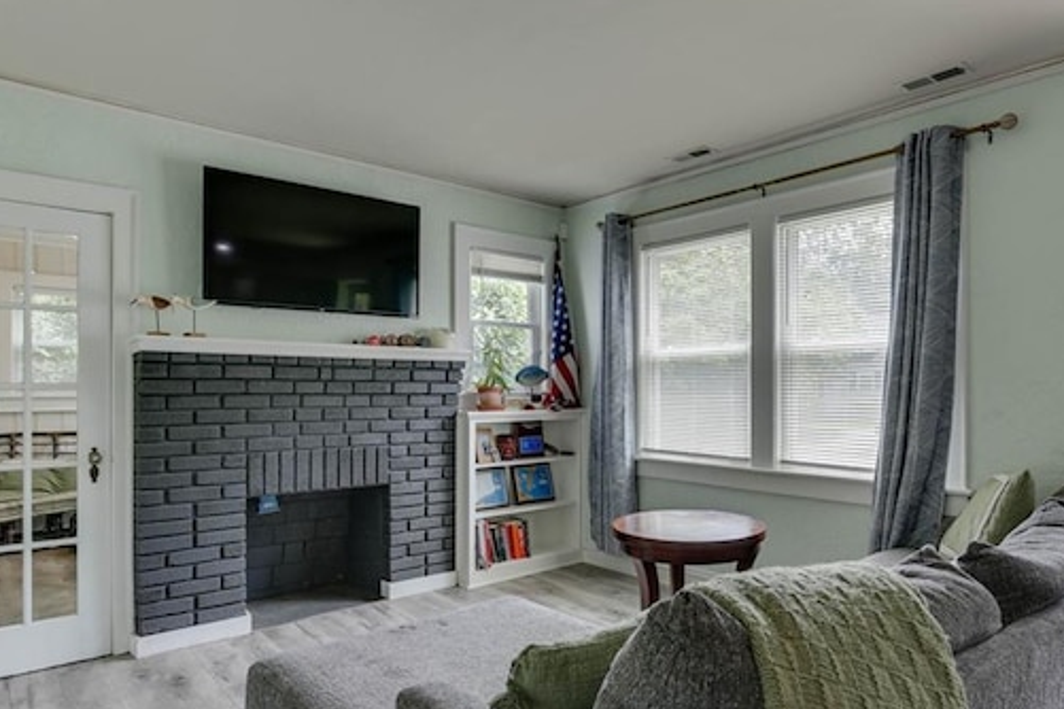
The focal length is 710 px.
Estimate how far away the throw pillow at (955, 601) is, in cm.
120.3
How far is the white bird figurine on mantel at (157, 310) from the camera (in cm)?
321.7
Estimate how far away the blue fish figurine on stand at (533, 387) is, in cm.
474.6
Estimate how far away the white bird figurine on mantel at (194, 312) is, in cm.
342.0
